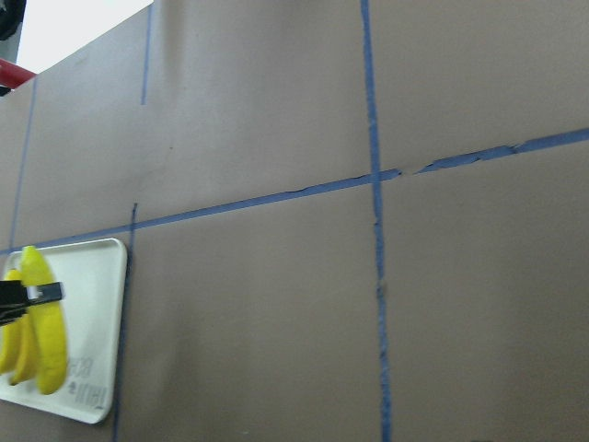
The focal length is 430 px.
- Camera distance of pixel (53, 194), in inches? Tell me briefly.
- Looking through the camera, pixel (53, 194) is about 32.0 inches away.
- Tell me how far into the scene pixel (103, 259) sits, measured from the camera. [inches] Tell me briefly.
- Along the camera's viewing axis, pixel (103, 259) is 26.7 inches out.
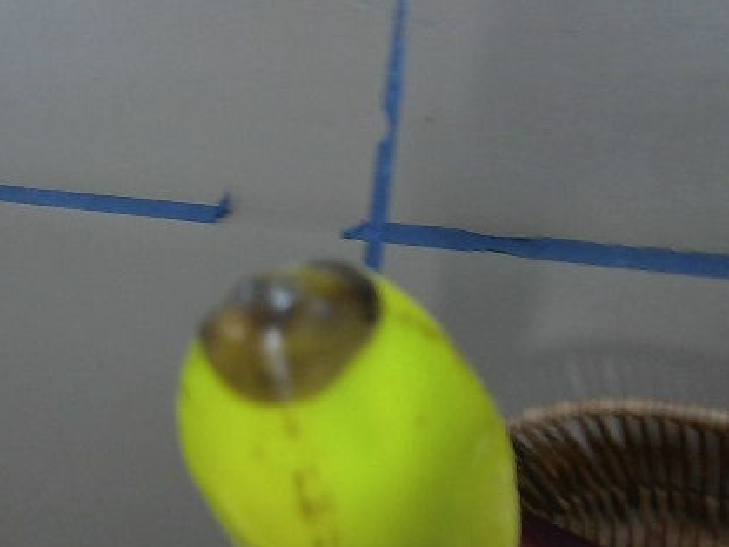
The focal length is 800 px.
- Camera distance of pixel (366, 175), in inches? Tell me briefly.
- Looking through the camera, pixel (366, 175) is about 15.7 inches away.
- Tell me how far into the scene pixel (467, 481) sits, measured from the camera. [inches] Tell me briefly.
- Along the camera's viewing axis, pixel (467, 481) is 4.9 inches out.
